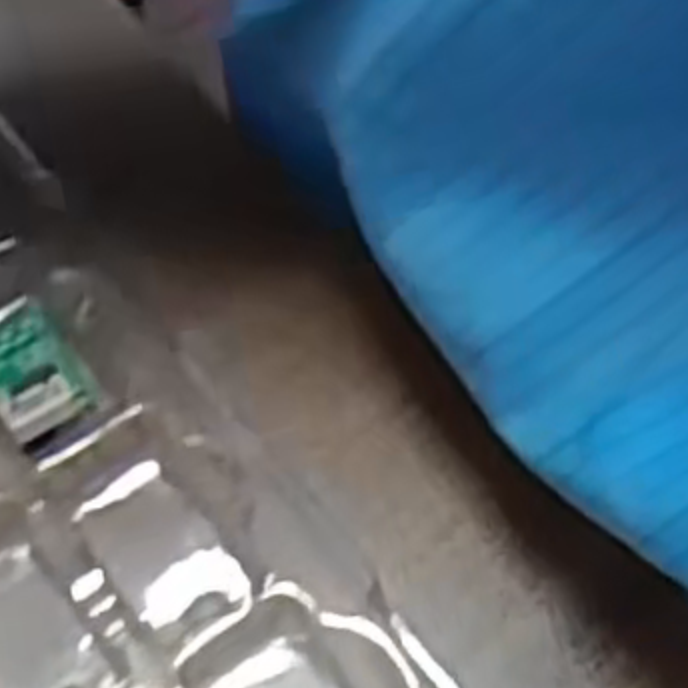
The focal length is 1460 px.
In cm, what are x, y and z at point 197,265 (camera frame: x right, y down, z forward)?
(-3.0, -1.6, 30.3)

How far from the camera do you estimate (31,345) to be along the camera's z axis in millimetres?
292

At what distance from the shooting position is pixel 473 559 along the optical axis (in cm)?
27.3

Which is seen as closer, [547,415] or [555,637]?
[547,415]

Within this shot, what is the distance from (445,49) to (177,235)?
0.347 ft

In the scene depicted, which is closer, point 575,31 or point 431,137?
point 575,31

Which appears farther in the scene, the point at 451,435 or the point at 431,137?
the point at 451,435

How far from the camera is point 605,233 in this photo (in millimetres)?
227

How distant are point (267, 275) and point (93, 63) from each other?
70mm

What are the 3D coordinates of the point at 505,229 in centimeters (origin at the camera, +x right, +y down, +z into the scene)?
(2.6, -1.8, 23.8)

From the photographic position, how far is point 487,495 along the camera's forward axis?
27.9 cm

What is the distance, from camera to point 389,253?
25.4cm

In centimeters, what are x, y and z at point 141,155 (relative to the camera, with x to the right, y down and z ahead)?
(-4.4, -4.1, 32.1)

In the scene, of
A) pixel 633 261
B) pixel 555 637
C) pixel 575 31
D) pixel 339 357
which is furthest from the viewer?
pixel 339 357

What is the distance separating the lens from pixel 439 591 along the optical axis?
270 millimetres

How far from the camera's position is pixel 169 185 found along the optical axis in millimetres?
316

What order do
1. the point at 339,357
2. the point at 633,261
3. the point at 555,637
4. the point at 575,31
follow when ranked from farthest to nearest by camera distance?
1. the point at 339,357
2. the point at 555,637
3. the point at 633,261
4. the point at 575,31

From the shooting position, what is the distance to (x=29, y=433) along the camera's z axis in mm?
277

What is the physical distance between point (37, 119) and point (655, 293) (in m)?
0.156

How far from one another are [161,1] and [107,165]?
0.140 ft

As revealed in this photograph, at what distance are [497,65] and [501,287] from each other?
0.040 metres

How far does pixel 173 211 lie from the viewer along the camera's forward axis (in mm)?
312

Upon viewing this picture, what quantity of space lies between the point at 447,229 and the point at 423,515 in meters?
0.061
